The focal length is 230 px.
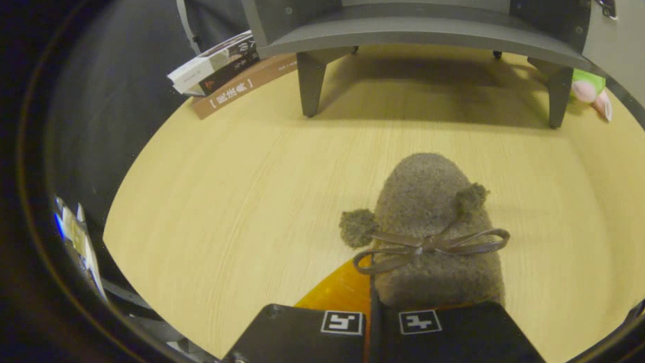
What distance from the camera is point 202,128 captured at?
0.39m

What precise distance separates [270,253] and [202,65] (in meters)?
0.39

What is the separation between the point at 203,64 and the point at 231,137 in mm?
187

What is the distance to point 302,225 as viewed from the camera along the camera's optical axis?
0.21m

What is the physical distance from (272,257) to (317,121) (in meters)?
0.21

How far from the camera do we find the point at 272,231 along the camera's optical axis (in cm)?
21.2

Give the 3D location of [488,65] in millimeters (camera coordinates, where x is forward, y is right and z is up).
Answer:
(312, 318, 272)

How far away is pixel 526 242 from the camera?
0.421 ft

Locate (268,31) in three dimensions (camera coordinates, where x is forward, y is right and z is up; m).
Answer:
(0.189, -0.070, 0.175)

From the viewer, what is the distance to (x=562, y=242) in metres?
0.11

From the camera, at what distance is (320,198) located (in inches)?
8.78

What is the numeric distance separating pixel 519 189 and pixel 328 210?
0.19m

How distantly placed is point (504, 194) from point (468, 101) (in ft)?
0.60

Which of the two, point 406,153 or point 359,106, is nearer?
point 406,153

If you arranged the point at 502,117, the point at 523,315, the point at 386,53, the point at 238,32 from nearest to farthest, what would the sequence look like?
1. the point at 523,315
2. the point at 502,117
3. the point at 386,53
4. the point at 238,32

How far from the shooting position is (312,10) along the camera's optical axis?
247 millimetres

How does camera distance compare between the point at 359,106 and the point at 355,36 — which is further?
the point at 359,106

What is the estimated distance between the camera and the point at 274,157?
0.923 ft

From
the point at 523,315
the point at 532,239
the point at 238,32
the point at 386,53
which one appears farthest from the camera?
the point at 238,32

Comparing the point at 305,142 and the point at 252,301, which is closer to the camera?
the point at 252,301

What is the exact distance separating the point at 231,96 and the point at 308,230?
0.37 m

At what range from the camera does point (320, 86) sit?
286 millimetres

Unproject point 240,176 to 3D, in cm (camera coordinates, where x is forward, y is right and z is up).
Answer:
(27.6, -10.4, 0.6)
